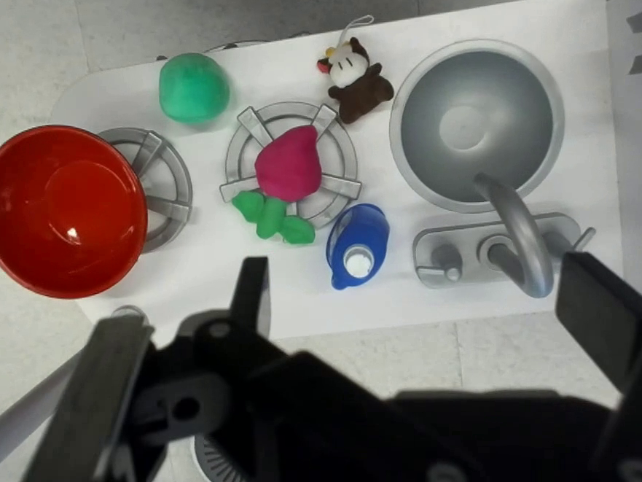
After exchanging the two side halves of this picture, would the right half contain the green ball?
yes
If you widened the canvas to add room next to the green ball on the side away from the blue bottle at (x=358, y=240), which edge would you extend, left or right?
left
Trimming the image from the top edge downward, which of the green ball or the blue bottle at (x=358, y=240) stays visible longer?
the blue bottle
